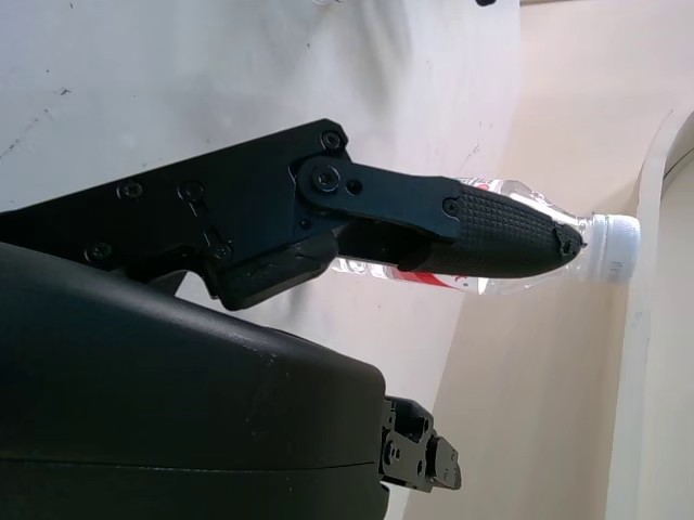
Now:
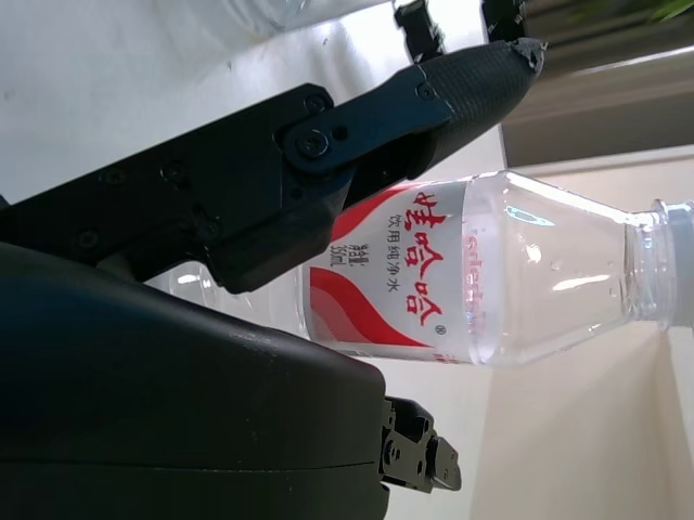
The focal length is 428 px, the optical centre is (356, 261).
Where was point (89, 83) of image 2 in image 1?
[240, 104]
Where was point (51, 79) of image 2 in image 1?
[223, 112]
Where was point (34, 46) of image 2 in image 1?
[212, 93]
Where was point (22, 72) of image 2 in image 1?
[210, 115]
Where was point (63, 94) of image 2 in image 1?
[229, 120]
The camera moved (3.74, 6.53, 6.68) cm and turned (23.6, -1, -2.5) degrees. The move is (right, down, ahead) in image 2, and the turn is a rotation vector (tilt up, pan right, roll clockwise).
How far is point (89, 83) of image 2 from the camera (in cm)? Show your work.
Same point in image 1: (240, 104)
Lens distortion: small
Without the rotation = (240, 104) rotated by (-23.6, 1, 2.5) degrees = (258, 283)
Shift in y = 283 − 83 = 200 px
Pixels from centre = 283 − 261 = 22 px
Depth = (focal length × move down − pixels from centre × move ahead) ÷ shift = (428 × 6.53 − 22 × 6.68) ÷ 200 = (2794.84 − 146.96) ÷ 200 = 2647.88 ÷ 200 = 13.2 cm
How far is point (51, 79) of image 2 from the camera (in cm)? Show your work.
Same point in image 1: (223, 112)
Lens distortion: small
Without the rotation = (223, 112) rotated by (-23.6, 1, 2.5) degrees = (241, 289)
Shift in y = 289 − 79 = 210 px
Pixels from centre = 289 − 261 = 28 px
Depth = (focal length × move down − pixels from centre × move ahead) ÷ shift = (428 × 6.53 − 28 × 6.68) ÷ 210 = (2794.84 − 187.04) ÷ 210 = 2607.8 ÷ 210 = 12.4 cm
